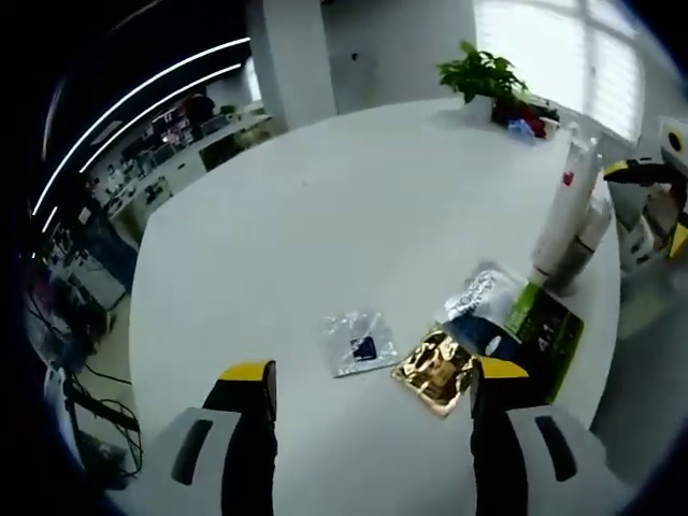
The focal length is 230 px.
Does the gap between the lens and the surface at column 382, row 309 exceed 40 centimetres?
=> no
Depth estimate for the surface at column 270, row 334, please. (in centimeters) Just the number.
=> 21.9
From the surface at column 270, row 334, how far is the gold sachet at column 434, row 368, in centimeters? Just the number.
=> 16.8
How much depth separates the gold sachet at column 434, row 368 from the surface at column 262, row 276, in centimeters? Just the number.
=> 9.7
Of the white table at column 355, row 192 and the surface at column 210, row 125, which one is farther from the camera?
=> surface at column 210, row 125
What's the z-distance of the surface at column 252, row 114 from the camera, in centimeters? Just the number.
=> 327.4
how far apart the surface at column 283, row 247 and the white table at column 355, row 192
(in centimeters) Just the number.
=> 16.0
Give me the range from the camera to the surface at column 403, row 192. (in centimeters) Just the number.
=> 36.9
